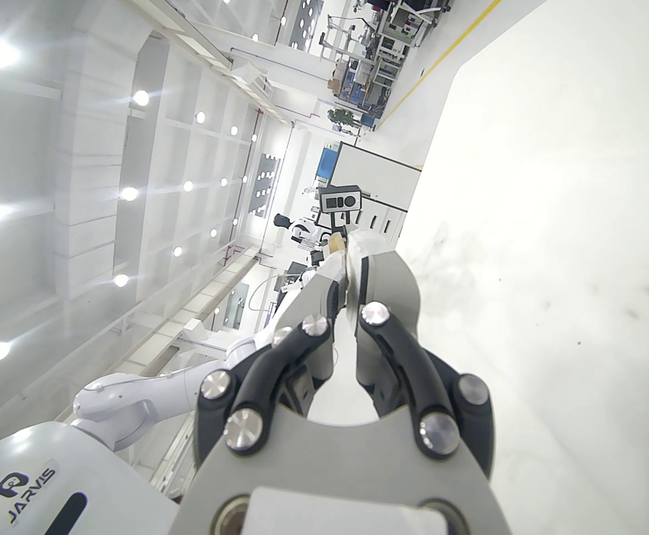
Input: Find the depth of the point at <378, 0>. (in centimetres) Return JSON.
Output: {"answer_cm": 432.5}
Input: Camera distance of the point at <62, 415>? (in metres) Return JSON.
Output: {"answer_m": 3.452}
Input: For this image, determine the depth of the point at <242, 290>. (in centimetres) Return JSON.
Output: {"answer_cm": 692.4}
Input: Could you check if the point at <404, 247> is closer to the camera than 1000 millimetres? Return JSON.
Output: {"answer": true}
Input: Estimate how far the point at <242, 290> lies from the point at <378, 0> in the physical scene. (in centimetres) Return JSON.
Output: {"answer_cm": 688.8}
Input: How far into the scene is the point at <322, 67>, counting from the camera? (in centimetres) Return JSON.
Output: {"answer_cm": 515.9}
